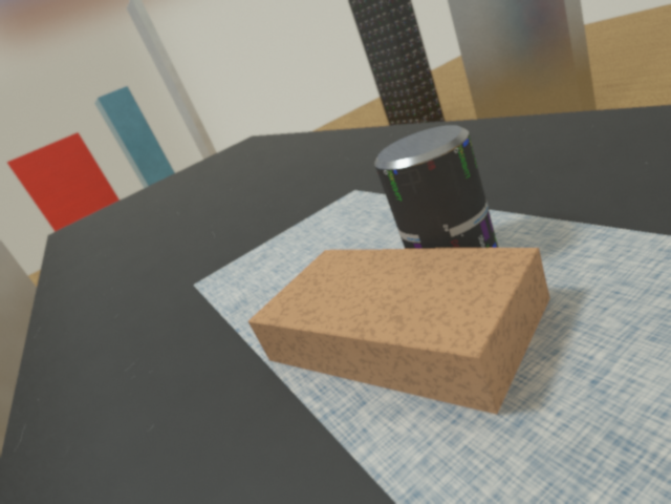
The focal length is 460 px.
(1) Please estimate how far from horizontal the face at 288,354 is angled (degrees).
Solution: 90°
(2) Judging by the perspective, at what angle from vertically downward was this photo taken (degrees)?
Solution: 67°
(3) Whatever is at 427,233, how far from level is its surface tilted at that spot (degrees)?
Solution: 90°
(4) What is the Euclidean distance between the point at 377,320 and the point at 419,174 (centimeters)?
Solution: 11.0 centimetres
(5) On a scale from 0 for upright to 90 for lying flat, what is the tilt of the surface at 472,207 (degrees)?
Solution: 0°
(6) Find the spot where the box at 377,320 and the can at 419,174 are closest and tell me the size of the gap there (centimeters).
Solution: 0.6 centimetres
